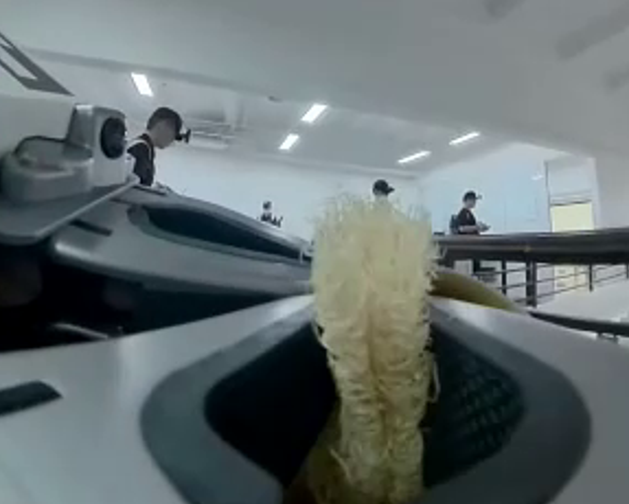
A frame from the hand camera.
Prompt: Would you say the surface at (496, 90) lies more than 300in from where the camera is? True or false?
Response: False.

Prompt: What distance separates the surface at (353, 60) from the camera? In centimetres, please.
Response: Roughly 268cm.

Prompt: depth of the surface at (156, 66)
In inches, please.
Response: Roughly 89in.

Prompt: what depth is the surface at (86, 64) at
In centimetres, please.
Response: Roughly 219cm.

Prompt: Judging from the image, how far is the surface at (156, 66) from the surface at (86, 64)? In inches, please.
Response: Roughly 25in.

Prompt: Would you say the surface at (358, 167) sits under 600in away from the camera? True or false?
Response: True.

